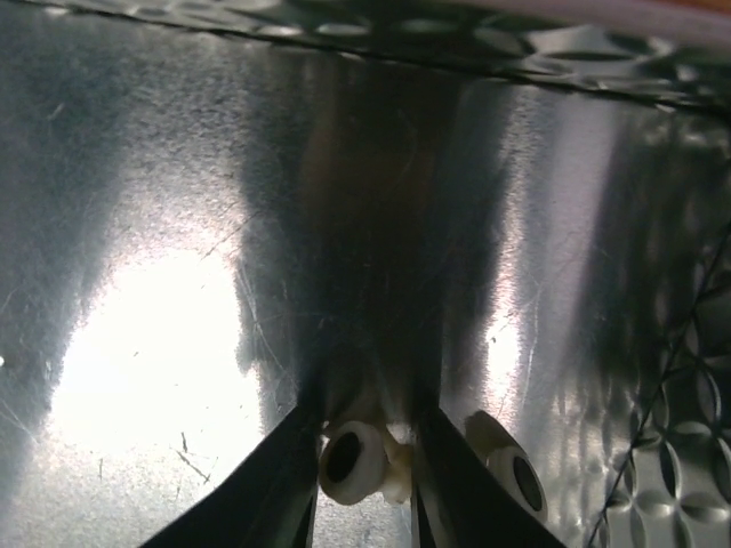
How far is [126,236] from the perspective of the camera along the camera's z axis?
8.2 centimetres

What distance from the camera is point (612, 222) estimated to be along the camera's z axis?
0.082 metres

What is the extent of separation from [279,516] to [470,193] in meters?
0.059

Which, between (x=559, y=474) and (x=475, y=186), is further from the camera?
(x=559, y=474)

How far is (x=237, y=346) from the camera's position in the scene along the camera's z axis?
9.1 cm

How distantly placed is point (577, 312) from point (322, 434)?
58mm

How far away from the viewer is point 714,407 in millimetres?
78

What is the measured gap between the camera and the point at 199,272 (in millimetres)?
85

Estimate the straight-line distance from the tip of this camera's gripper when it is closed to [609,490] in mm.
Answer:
58

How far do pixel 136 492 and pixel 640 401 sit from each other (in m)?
0.117

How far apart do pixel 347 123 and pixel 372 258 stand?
0.024 meters

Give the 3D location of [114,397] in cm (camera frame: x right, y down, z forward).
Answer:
(-5.4, 2.7, 9.5)

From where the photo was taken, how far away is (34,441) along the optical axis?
10.0cm

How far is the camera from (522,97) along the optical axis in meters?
0.075

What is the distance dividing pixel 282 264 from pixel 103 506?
3.09 inches

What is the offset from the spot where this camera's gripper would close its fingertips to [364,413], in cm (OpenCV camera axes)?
(-0.2, -0.2, 0.1)

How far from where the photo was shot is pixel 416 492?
0.290 ft

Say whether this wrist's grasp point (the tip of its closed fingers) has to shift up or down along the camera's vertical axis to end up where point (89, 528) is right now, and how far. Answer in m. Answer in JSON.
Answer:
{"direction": "down", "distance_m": 0.031}

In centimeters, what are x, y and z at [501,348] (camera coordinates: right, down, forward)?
(2.8, 1.6, 9.1)

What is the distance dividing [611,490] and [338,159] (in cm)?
9.5

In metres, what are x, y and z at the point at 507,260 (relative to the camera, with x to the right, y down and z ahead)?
(0.027, -0.002, 0.084)

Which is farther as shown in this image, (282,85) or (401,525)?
(401,525)

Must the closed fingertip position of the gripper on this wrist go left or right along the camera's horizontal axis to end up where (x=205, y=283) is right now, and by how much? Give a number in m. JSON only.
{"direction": "left", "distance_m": 0.032}

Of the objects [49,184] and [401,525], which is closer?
[49,184]

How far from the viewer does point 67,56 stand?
0.238 feet
